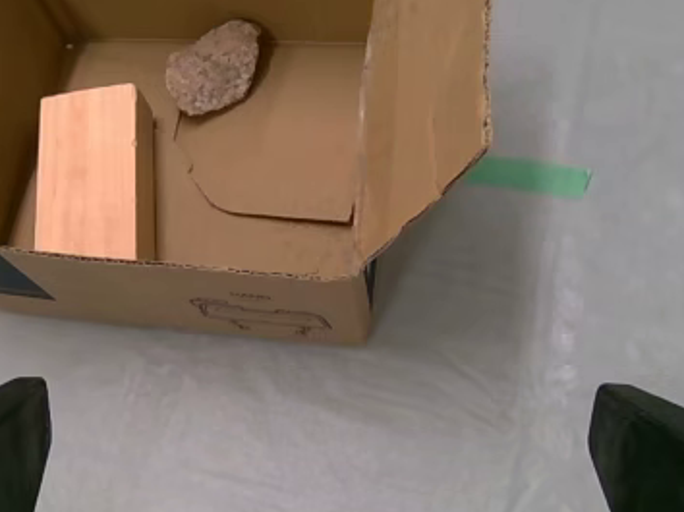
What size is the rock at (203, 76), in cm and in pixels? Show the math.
True size ≈ 5.9 cm
Edges: (170, 93), (258, 49)
Apparent size = √((258 − 170)² + (93 − 49)²) = 98 px
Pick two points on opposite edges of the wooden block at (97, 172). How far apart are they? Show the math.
True size ≈ 6.4 cm
Edges: (38, 174), (154, 172)
Apparent size = √((154 − 38)² + (174 − 172)²) = 116 px
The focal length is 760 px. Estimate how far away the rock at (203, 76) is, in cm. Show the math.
Distance = focal length × true size ÷ apparent size = 760 × 5.9 ÷ 98 = 45.8 cm
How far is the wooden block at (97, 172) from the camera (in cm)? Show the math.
Distance = focal length × true size ÷ apparent size = 760 × 6.4 ÷ 116 = 41.9 cm
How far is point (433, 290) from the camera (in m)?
0.396
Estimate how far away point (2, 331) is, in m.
0.436
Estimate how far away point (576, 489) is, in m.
0.347
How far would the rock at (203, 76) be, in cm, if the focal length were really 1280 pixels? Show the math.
Distance = focal length × true size ÷ apparent size = 1280 × 5.9 ÷ 98 = 77.1 cm
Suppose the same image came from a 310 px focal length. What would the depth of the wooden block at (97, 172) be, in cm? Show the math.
Distance = focal length × true size ÷ apparent size = 310 × 6.4 ÷ 116 = 17.1 cm
